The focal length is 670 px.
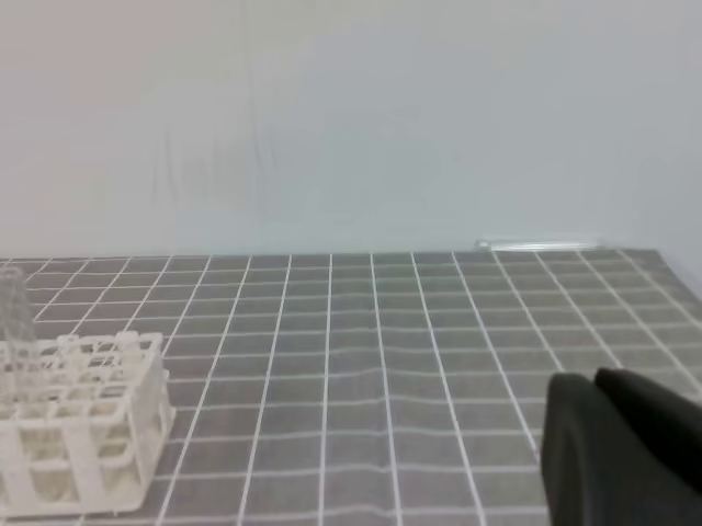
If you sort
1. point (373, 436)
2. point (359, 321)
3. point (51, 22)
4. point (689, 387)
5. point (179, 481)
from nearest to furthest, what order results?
point (179, 481)
point (373, 436)
point (689, 387)
point (359, 321)
point (51, 22)

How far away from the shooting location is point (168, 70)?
71.6cm

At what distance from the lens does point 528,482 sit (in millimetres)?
419

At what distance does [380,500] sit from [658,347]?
0.31m

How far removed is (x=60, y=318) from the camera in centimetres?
65.4

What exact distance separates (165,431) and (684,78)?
0.63 m

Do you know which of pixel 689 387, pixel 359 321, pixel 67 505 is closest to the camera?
pixel 67 505

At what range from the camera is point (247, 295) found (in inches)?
27.32

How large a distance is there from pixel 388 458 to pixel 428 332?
0.18 metres

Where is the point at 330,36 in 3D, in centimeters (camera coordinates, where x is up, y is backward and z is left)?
(25.5, -69.8, 0.9)

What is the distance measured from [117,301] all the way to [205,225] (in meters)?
0.15

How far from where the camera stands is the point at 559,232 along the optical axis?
0.79m

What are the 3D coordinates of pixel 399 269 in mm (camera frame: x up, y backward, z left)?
(14, -749, -69)

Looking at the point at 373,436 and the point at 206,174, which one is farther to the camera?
the point at 206,174

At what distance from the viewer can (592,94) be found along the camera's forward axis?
0.72 metres

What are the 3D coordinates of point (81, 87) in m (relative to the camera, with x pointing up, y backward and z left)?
(0.209, -0.724, 0.277)

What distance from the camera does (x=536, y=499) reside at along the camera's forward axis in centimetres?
40.6

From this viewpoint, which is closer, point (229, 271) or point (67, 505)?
point (67, 505)

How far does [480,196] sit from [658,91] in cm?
21.3

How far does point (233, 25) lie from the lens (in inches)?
27.38

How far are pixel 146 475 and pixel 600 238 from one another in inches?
23.35

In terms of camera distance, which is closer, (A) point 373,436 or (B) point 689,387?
(A) point 373,436

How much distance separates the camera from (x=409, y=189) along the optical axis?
2.521 ft
